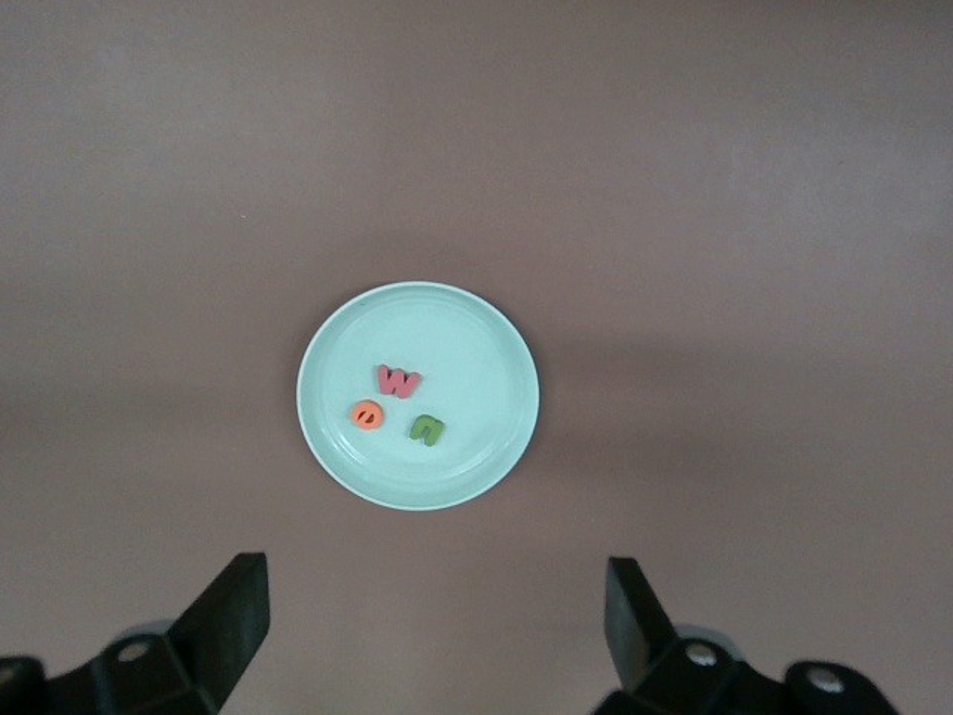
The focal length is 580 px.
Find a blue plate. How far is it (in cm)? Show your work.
Location: (441, 443)
Edges: (298, 395), (538, 395)
Span in the image = 538 - 298 = 240 px
Actual span: about 19.8 cm
Distance from the camera = focal length * actual span / span in the image = 580 * 19.8 / 240 = 47.9 cm
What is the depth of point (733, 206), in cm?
47.8
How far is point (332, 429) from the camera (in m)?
0.495
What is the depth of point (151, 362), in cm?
48.0
